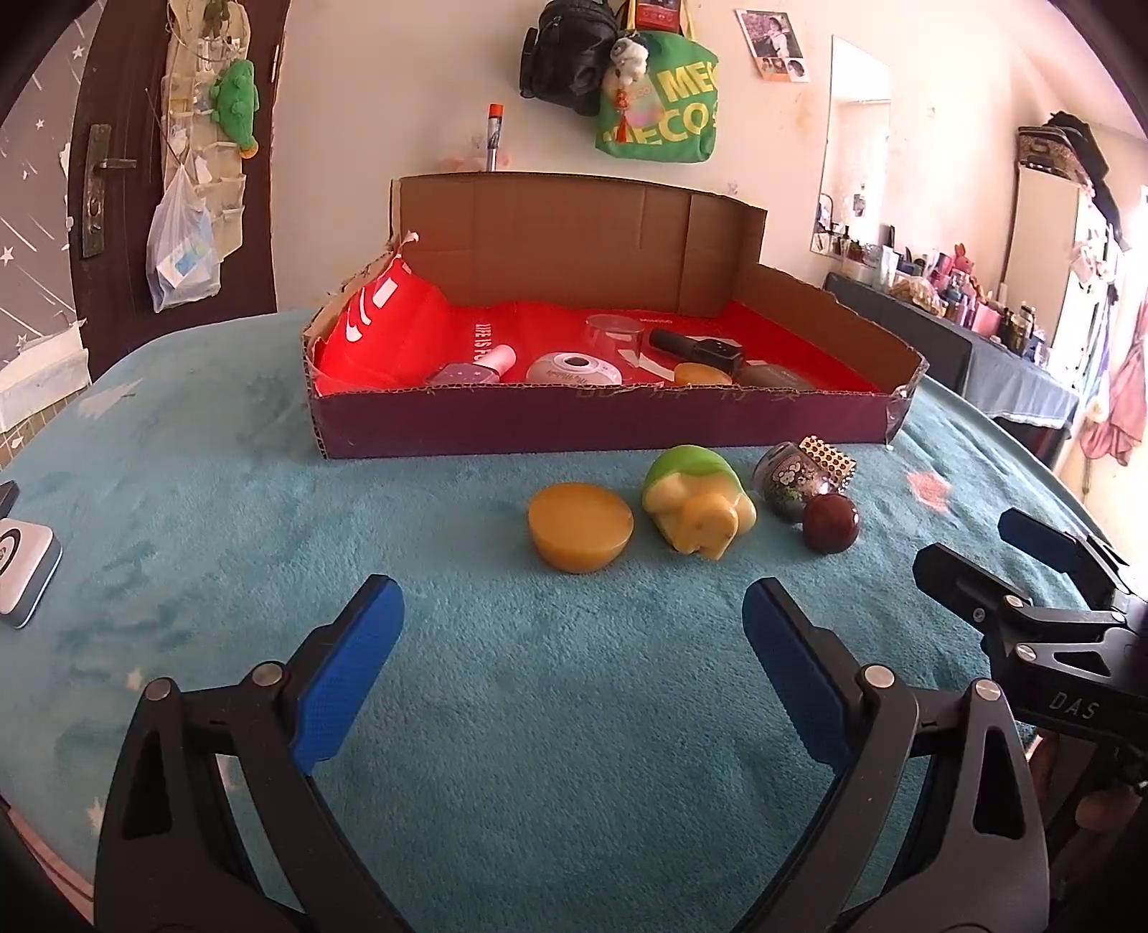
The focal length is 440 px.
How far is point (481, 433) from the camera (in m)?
0.197
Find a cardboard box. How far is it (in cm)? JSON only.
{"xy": [575, 241], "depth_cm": 39.1}
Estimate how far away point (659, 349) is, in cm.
35.0
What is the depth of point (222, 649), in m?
0.101
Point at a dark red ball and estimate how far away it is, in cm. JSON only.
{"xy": [831, 522], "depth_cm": 15.9}
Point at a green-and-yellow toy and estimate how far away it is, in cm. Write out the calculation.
Location: (695, 497)
Opposite edges: (659, 528), (735, 474)
Span in the image = √((735 − 659)² + (528 − 474)²) = 93 px
Physical span ≈ 3.5 cm
Distance from the camera = focal length × physical span / span in the image = 440 × 3.5 / 93 = 16.6 cm
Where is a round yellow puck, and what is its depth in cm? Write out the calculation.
Location: (580, 526)
Opposite edges: (529, 528), (633, 528)
Span in the image = 633 − 529 = 104 px
Physical span ≈ 3.6 cm
Distance from the camera = focal length × physical span / span in the image = 440 × 3.6 / 104 = 15.2 cm
